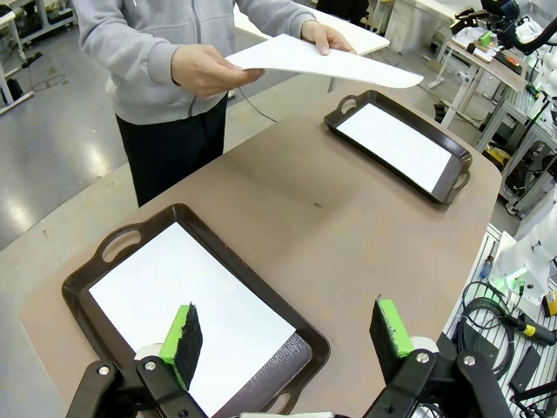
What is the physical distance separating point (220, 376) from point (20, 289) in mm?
1523

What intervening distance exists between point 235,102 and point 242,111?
0.457ft

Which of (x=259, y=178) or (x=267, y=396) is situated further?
(x=259, y=178)

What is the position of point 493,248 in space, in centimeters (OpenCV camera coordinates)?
(68.3, 11.3, 81.0)

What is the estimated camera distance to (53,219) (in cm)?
152.5

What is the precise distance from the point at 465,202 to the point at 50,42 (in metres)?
4.78

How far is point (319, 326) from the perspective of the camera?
1.641ft

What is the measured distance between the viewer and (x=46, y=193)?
1.62 metres

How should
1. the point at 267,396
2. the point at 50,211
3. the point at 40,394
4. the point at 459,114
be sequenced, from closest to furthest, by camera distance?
the point at 267,396, the point at 40,394, the point at 50,211, the point at 459,114

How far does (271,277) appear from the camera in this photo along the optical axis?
21.40 inches

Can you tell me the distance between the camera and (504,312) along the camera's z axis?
662 mm

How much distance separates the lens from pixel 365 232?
0.62m

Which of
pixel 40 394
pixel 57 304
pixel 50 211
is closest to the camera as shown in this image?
pixel 57 304

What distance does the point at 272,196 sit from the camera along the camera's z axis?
2.135ft

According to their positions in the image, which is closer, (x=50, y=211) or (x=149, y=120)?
(x=149, y=120)

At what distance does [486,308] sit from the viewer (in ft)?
2.24

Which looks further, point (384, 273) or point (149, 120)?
point (149, 120)

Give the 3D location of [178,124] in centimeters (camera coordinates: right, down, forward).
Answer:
(-23.5, -21.4, 72.8)

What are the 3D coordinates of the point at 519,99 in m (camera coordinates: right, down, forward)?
(1.758, -0.809, 1.665)

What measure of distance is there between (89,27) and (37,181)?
174.9 cm

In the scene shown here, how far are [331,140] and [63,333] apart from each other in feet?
2.40

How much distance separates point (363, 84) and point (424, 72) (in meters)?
2.87

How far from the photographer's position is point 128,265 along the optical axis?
514 mm
